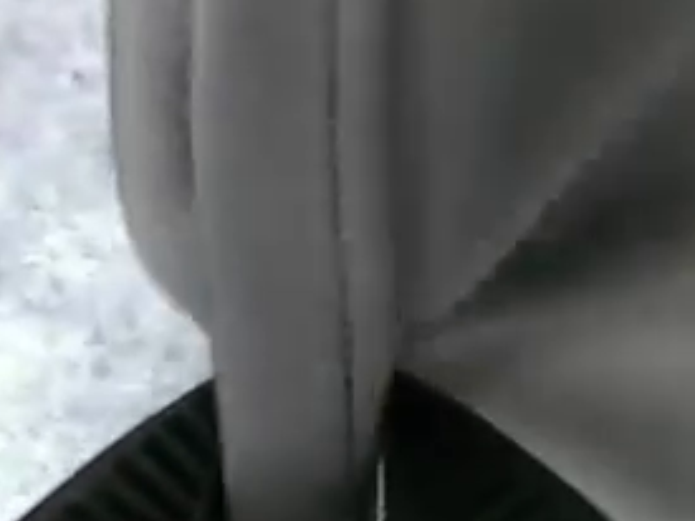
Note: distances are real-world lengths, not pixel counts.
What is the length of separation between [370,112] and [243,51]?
0.044 feet

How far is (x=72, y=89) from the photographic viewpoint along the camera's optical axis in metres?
0.11

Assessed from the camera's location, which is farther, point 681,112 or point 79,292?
point 79,292

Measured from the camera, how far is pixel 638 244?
120mm

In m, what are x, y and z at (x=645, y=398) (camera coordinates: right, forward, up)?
(0.035, 0.135, -0.016)

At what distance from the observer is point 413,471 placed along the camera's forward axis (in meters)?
0.11

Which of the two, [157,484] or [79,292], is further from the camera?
[79,292]

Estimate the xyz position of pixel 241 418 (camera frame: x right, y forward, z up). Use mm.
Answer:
(-11, 117, -16)

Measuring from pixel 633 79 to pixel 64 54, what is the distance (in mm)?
53

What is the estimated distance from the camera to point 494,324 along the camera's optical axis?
0.13 metres

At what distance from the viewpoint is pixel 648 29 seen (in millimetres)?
102

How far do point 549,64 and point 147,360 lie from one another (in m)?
0.06

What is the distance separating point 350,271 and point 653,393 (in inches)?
1.66

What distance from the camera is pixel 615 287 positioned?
0.407 feet

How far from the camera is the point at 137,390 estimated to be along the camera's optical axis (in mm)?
140

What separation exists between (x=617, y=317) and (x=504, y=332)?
13mm

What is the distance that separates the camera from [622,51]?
0.10 meters

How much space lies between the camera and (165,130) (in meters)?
0.11

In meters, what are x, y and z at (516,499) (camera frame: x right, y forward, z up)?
(0.015, 0.102, -0.021)

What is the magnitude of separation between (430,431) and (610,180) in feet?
0.10

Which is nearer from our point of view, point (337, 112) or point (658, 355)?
point (337, 112)
